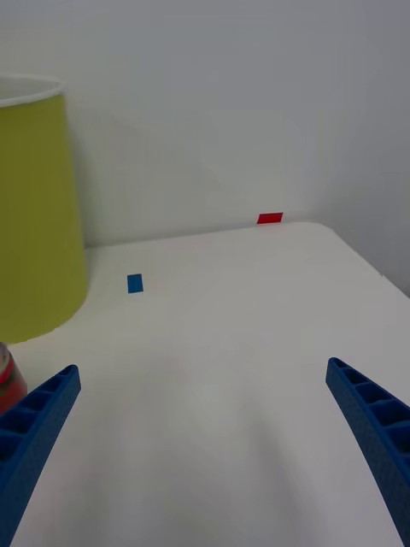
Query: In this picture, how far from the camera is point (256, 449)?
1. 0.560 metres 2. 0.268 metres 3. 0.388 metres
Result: 2
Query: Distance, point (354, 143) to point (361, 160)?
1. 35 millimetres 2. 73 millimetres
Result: 1
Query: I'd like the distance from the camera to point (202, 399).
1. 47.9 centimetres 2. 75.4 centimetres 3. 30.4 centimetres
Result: 3
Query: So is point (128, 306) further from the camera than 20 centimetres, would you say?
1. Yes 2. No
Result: 1
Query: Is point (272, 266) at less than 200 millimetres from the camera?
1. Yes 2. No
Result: 2
